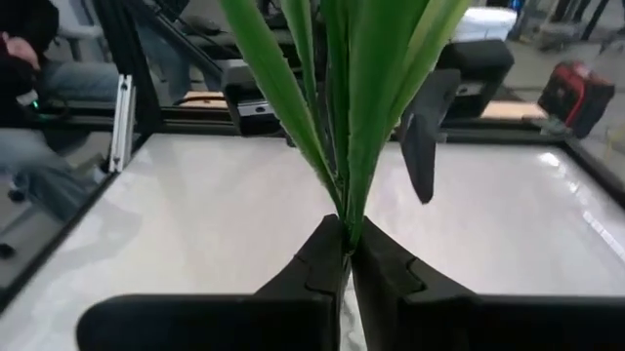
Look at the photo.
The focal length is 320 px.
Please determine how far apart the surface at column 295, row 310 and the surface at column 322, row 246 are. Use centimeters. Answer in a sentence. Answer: The real-world distance between the surface at column 295, row 310 and the surface at column 322, row 246 is approximately 4.5 cm.
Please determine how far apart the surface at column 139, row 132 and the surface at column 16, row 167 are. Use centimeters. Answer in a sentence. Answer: The real-world distance between the surface at column 139, row 132 and the surface at column 16, row 167 is approximately 66.8 cm.
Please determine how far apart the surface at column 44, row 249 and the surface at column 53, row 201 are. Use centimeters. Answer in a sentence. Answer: The real-world distance between the surface at column 44, row 249 and the surface at column 53, row 201 is approximately 83.1 cm.
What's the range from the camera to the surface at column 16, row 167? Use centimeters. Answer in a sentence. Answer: Along the camera's viewing axis, the surface at column 16, row 167 is 91.0 cm out.
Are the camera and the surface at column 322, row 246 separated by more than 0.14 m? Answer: nope
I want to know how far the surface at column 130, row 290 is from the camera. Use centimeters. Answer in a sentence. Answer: The surface at column 130, row 290 is at a depth of 33.0 cm.
